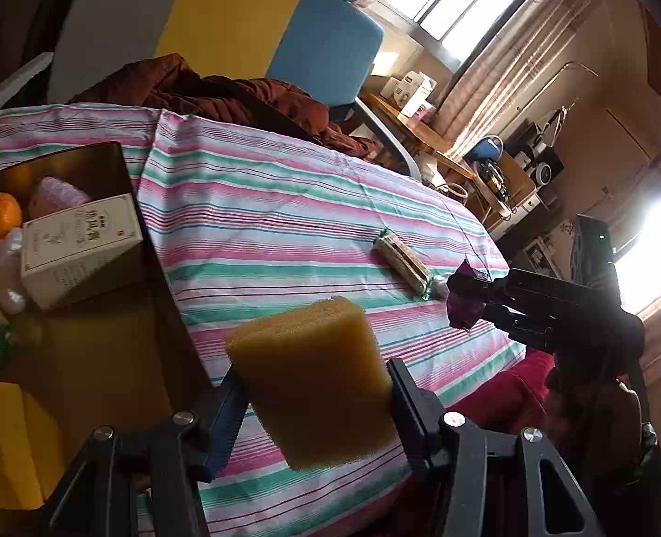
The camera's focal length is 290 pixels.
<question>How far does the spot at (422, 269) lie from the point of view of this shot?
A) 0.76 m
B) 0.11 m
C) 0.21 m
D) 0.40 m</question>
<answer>D)</answer>
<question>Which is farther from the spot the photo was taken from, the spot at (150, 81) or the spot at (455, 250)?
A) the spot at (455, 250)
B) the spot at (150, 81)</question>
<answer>A)</answer>
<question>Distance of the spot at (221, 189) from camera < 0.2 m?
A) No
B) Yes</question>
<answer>A)</answer>
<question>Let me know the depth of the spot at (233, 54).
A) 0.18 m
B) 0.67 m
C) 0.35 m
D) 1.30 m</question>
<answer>B)</answer>
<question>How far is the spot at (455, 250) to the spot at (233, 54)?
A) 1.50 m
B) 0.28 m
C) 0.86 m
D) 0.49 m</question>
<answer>C)</answer>
